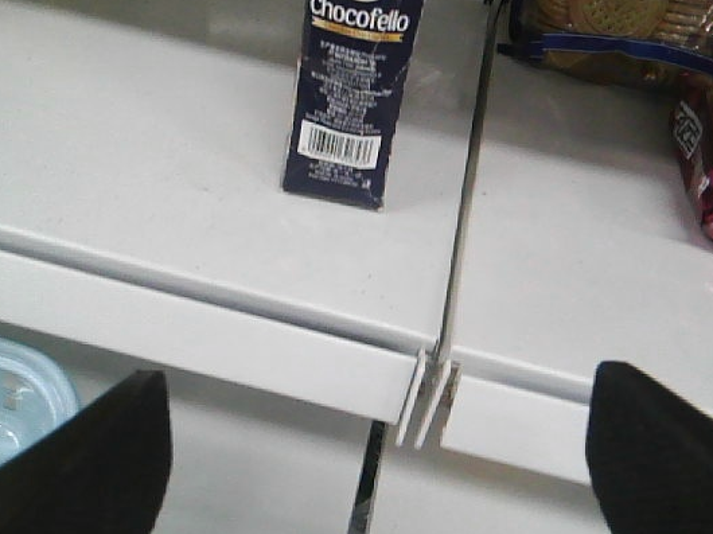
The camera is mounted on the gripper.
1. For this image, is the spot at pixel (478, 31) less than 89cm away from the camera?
yes
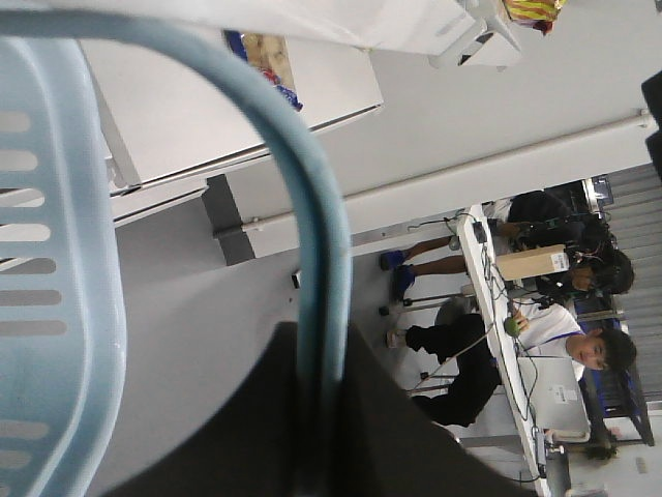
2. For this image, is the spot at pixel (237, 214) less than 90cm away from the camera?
no
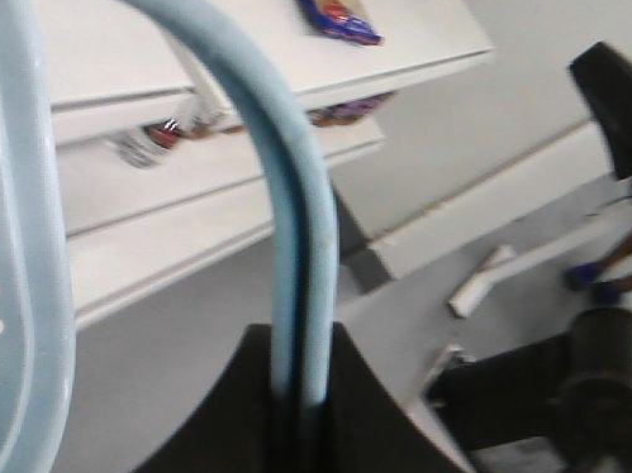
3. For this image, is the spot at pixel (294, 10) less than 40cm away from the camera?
no
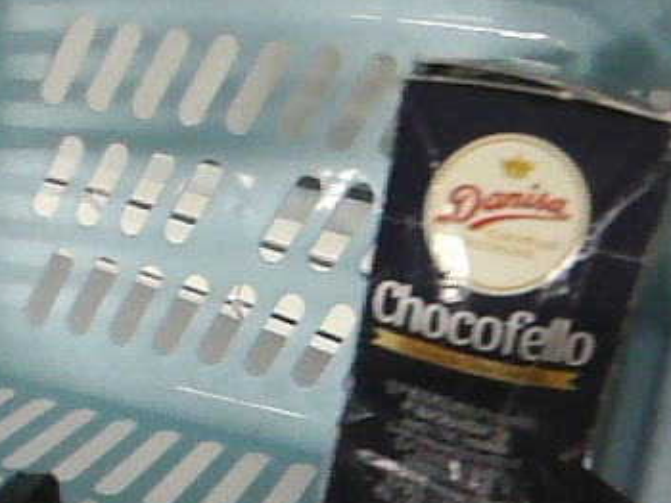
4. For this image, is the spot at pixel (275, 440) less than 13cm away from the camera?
no
